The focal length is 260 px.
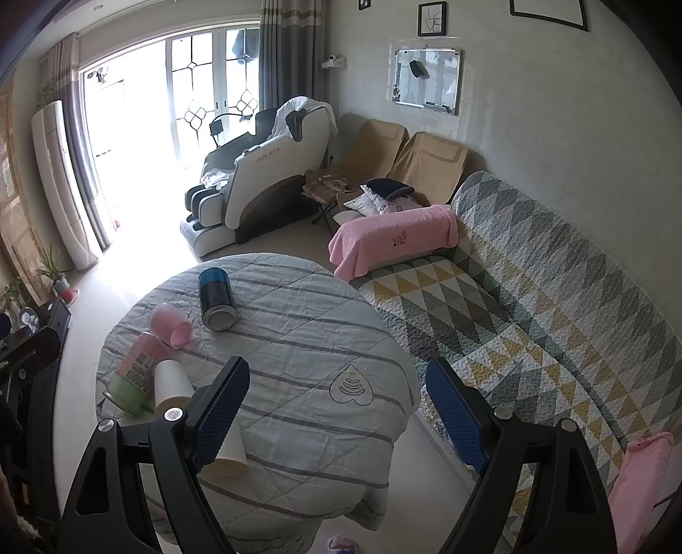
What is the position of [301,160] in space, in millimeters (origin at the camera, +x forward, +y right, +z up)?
(1866, -273, 1034)

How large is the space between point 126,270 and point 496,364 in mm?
2561

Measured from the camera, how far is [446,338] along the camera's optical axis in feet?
2.889

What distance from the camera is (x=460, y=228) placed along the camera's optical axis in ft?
3.785

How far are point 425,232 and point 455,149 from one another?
60.6 cm

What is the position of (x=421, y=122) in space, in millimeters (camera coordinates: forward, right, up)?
(1402, 561, 1118)

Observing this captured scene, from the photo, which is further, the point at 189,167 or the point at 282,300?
the point at 189,167

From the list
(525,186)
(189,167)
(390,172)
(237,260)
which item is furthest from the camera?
(189,167)

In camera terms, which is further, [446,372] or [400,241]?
[400,241]

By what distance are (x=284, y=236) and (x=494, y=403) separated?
6.070ft

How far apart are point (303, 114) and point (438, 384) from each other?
2.104 m

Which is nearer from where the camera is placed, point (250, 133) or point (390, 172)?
point (390, 172)

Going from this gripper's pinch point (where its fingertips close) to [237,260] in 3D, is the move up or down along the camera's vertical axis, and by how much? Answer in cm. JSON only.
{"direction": "up", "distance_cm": 11.1}

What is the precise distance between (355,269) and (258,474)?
33.81 inches

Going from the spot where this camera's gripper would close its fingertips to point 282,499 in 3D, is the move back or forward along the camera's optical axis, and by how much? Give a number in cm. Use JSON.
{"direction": "forward", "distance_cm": 11.7}

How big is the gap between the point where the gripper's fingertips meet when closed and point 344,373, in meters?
0.275

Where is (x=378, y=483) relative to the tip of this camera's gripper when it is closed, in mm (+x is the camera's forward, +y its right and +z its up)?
(156, 56, -223)

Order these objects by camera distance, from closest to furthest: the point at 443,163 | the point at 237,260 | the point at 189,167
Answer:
1. the point at 237,260
2. the point at 443,163
3. the point at 189,167

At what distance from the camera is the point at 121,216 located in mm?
2295

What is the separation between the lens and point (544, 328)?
32.52 inches

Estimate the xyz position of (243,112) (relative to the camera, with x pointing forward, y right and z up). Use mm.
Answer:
(2210, -995, 1928)

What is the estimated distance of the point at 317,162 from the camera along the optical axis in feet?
6.611

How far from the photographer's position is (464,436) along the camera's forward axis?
73 mm

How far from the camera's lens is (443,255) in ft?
4.127

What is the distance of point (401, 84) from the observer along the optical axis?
1374mm

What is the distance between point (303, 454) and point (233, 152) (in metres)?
2.344

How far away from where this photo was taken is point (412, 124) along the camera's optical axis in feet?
4.876
